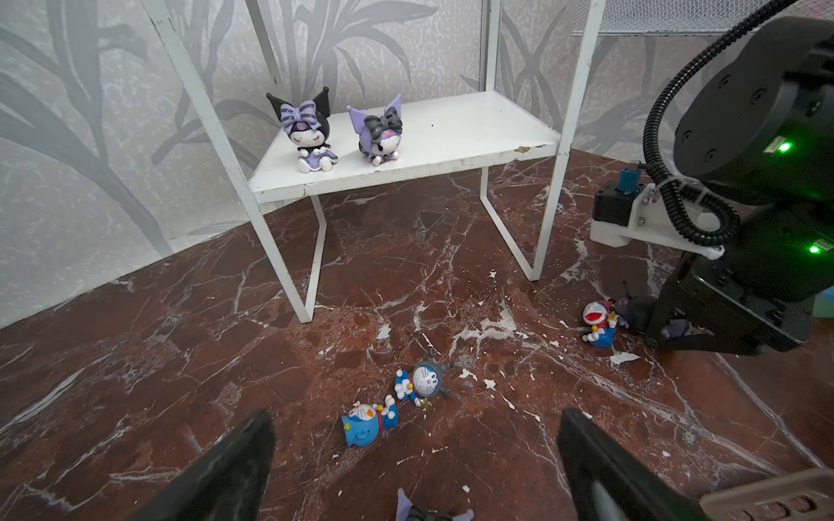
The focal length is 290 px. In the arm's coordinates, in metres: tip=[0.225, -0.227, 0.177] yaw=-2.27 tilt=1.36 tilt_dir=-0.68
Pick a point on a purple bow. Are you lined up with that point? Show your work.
Purple bow: at (302, 114)
Going straight down, the gripper lands: below the image
Error right in the image ≈ -0.085 m
Error up in the image ≈ 0.210 m
Image right, in the arm's axes = (cos(yaw), sin(yaw)) = (cos(-2.27), sin(-2.27)) = (-0.644, -0.765)
Image up, in the arm's axes = (-sin(yaw), cos(yaw)) = (0.765, -0.644)
Move = error right · image right + error up · image up = -0.085 · (-0.644, -0.765) + 0.210 · (0.765, -0.644) = (0.215, -0.070) m
Target = tip + move = (0.225, -0.227) + (0.215, -0.070) = (0.440, -0.297) m
Distance to move = √(0.215² + (-0.070)²) = 0.226 m
Lined up (within 0.02 m)? 0.226 ≥ 0.02, so no
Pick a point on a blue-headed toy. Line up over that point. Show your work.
Blue-headed toy: at (366, 420)
Going straight down, the gripper lands: below the image
Error right in the image ≈ -0.050 m
Error up in the image ≈ 0.069 m
Image right, in the arm's axes = (cos(yaw), sin(yaw)) = (cos(-2.27), sin(-2.27)) = (-0.644, -0.765)
Image up, in the arm's axes = (-sin(yaw), cos(yaw)) = (0.765, -0.644)
Move = error right · image right + error up · image up = -0.050 · (-0.644, -0.765) + 0.069 · (0.765, -0.644) = (0.085, -0.006) m
Target = tip + move = (0.225, -0.227) + (0.085, -0.006) = (0.310, -0.233) m
Distance to move = √(0.085² + (-0.006)²) = 0.085 m
Lined up before the move (within 0.02 m)? 0.085 ≥ 0.02, so no
